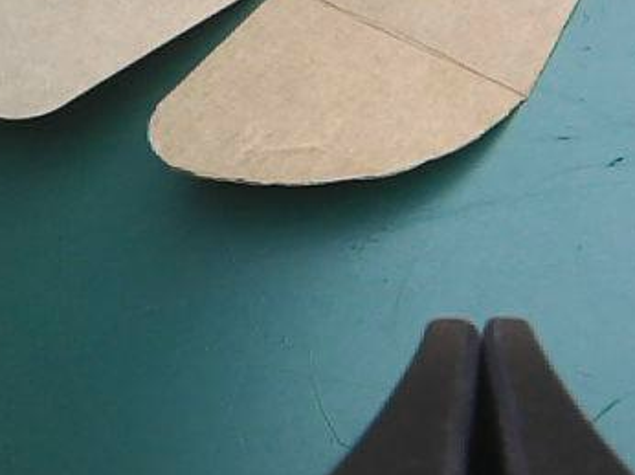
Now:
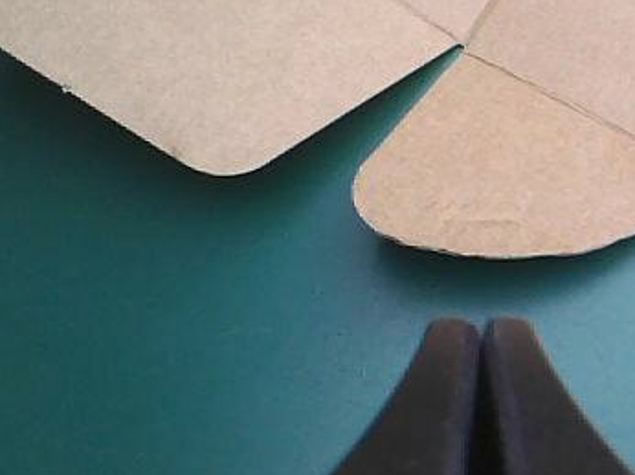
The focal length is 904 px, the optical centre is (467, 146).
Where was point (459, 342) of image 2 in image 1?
on the gripper
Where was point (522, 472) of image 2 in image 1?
on the gripper
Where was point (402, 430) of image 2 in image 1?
on the gripper
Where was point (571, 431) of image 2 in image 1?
on the gripper
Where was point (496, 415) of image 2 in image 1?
on the gripper
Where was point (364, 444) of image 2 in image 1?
on the gripper
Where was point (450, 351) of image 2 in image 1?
on the gripper
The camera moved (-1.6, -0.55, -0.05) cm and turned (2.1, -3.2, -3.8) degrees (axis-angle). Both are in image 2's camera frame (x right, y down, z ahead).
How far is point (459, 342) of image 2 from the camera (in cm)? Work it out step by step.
Match in image 1: it moves with the camera, so can't triangulate
Estimated depth: about 11.2 cm
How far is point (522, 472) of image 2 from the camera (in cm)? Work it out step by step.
Match in image 1: it moves with the camera, so can't triangulate
Estimated depth: about 8.5 cm
